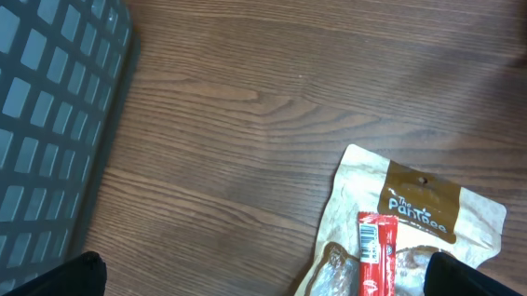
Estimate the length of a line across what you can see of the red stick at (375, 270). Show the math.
True span ≈ 2.8 cm
Opposite edges: (359, 270), (394, 271)
Apparent span = √((394 − 359)² + (271 − 270)²) = 35 px
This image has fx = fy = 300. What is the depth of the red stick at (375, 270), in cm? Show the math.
Distance from the camera = focal length × true span / apparent span = 300 × 2.8 / 35 = 24.0 cm
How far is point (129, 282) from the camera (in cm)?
31.5
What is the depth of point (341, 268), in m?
0.272
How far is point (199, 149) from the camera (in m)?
0.332
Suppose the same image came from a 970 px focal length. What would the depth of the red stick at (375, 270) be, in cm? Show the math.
Distance from the camera = focal length × true span / apparent span = 970 × 2.8 / 35 = 77.6 cm
